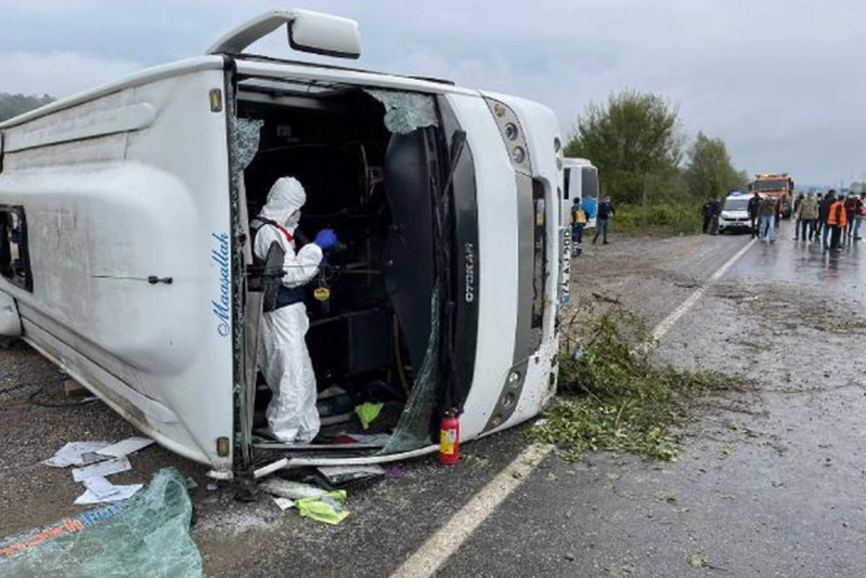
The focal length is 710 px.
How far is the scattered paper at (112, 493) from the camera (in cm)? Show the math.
Edges: (73, 503), (142, 484)
True size ≈ 36.6 cm
Size in the image = √((142 − 73)² + (503 − 484)²) = 72 px
Distance from the camera = focal length × true size / size in the image = 710 × 36.6 / 72 = 360.9 cm
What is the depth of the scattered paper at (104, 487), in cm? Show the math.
Edges: (84, 486), (120, 486)
True size ≈ 19.2 cm
Size in the image = 120 − 84 = 36 px
Distance from the camera = focal length × true size / size in the image = 710 × 19.2 / 36 = 378.7 cm
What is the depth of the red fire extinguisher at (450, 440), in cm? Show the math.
Edges: (450, 409), (449, 465)
True size ≈ 30.9 cm
Size in the image = √((450 − 449)² + (465 − 409)²) = 56 px
Distance from the camera = focal length × true size / size in the image = 710 × 30.9 / 56 = 391.8 cm
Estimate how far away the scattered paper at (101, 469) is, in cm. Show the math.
Edges: (72, 477), (130, 462)
True size ≈ 33.3 cm
Size in the image = √((130 − 72)² + (477 − 462)²) = 60 px
Distance from the camera = focal length × true size / size in the image = 710 × 33.3 / 60 = 394.0 cm
